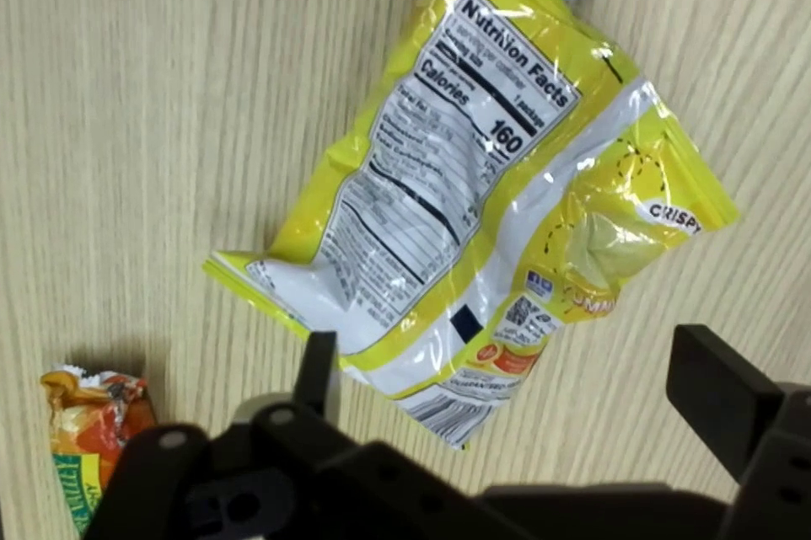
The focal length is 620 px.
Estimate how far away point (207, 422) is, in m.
0.280
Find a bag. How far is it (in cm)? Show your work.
Position in the image: (448, 211)
Edges: (361, 112), (601, 316)
Size in the image = sqrt((601 - 361)**2 + (316 - 112)**2) = 315 px
Real size ~ 10.6 cm
Distance = focal length * real size / size in the image = 620 * 10.6 / 315 = 20.9 cm
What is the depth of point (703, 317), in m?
0.250
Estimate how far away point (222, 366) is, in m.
0.269
